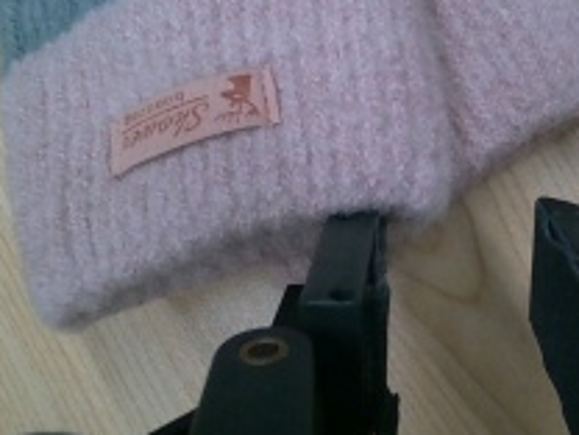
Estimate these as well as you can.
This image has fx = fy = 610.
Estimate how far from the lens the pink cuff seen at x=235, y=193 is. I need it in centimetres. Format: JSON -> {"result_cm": 11.8}
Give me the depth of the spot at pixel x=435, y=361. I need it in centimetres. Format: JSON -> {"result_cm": 12.3}
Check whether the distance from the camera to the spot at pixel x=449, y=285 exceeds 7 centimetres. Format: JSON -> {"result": true}
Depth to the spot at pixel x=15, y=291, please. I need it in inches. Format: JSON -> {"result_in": 6.0}
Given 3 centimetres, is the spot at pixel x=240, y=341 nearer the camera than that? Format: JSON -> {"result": false}
